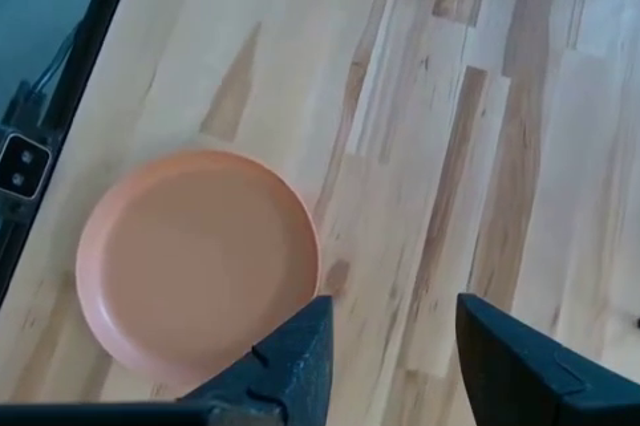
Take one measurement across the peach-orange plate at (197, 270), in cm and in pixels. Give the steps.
Real span ≈ 18.8 cm
Edge pixels: (96, 335), (285, 184)
Span in the image = √((285 − 96)² + (335 − 184)²) = 242 px
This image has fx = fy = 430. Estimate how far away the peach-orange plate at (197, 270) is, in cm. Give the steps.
Depth = focal length × real span / span in the image = 430 × 18.8 / 242 = 33.4 cm
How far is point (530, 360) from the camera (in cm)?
7.1
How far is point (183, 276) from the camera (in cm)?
35.1
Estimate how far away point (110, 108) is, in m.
0.366
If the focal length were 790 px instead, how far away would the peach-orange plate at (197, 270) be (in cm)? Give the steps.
Depth = focal length × real span / span in the image = 790 × 18.8 / 242 = 61.4 cm
